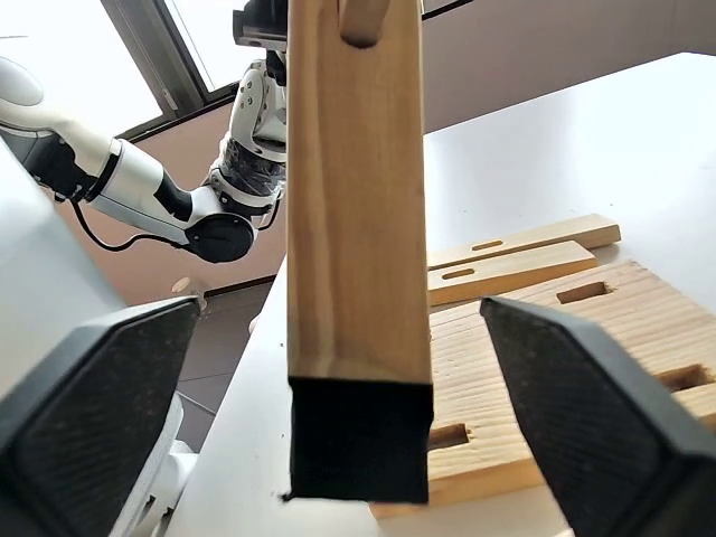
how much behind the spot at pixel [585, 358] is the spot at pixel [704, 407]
4.3 inches.
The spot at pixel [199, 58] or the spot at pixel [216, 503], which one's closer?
The spot at pixel [216, 503].
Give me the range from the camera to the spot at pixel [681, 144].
16.0 inches.
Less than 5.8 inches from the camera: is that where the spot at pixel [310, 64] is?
Yes.
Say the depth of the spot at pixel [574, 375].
2.6 inches.
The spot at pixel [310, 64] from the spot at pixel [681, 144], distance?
20.9 inches.
